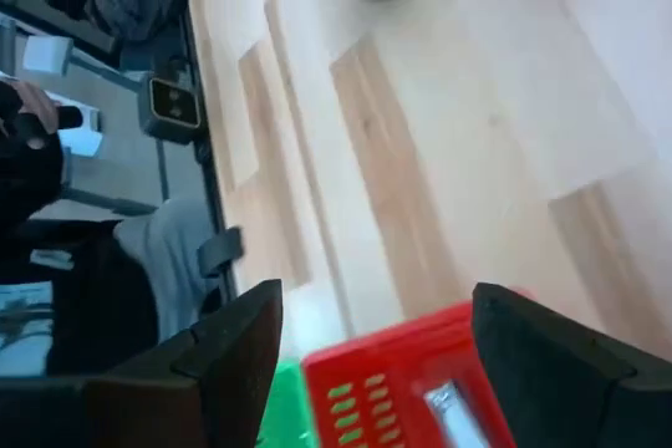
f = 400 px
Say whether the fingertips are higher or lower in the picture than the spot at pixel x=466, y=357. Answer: In the picture, the fingertips appear higher than the spot at pixel x=466, y=357.
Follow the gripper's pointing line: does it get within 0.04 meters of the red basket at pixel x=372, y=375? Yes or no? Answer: no
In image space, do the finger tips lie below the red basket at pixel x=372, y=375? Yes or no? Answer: No.
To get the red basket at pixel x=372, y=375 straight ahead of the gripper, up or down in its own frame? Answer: In the end effector's frame, the vertical direction toward the red basket at pixel x=372, y=375 is down.
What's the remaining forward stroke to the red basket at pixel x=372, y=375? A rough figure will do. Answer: Ignoring sideways offset, the red basket at pixel x=372, y=375 is ahead of the fingertips along the gripper's axis by 8 centimeters.
